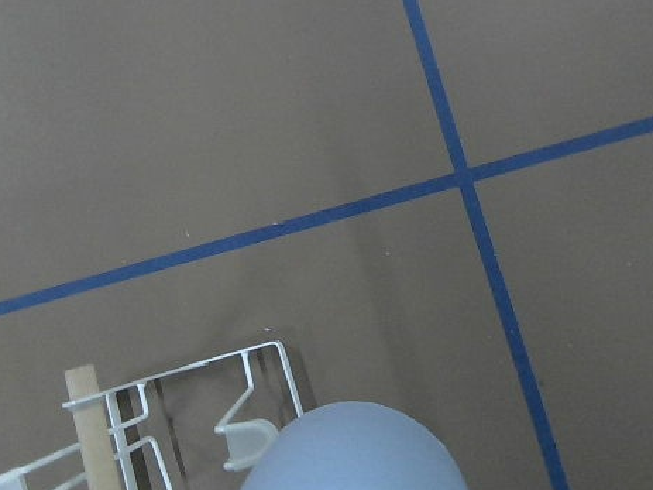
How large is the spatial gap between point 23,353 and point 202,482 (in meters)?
0.17

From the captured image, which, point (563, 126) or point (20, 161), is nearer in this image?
point (563, 126)

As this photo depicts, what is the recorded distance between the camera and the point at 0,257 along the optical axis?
49.7 cm

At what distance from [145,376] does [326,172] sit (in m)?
0.20

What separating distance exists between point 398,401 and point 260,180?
18.4 centimetres

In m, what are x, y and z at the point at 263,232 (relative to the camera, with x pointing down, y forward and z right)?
(-0.009, 0.473, -0.046)

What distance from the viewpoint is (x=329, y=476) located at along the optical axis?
169mm

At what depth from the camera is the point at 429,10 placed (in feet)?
1.55

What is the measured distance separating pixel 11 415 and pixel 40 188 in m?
0.17

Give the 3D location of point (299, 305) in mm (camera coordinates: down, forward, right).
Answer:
(43, 465, -19)

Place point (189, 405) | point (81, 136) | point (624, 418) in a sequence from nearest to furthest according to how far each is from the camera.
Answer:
point (624, 418) < point (189, 405) < point (81, 136)

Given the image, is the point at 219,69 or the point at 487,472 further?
the point at 219,69

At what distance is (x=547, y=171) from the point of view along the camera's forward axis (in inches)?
17.83

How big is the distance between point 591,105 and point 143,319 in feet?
1.15

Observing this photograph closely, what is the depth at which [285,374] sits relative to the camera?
458mm

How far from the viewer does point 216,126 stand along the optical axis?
485mm

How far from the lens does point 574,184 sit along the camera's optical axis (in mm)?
450

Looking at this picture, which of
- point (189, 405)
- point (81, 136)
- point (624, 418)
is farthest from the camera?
point (81, 136)

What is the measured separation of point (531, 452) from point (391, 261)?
154mm

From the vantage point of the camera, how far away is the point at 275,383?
458mm

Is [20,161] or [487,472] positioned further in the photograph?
[20,161]

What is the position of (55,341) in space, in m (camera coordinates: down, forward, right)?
(0.072, 0.485, -0.203)

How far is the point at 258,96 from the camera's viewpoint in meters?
0.48
